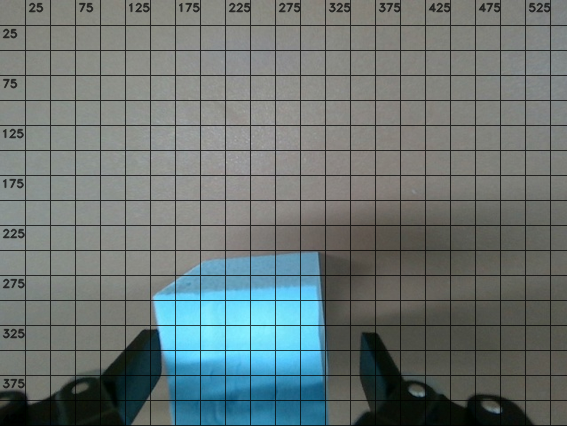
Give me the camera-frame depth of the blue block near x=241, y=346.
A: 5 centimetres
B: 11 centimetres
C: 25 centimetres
B
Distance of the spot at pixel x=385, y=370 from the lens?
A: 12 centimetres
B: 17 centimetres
A
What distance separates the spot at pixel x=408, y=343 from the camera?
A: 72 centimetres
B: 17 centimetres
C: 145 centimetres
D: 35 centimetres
B
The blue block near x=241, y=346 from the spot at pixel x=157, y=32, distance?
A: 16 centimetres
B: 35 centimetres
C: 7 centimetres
A
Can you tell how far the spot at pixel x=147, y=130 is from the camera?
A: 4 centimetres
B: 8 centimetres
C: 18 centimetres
C
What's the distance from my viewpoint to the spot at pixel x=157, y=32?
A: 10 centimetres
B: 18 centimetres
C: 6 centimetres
B
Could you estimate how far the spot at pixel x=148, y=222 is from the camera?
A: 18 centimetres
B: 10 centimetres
A
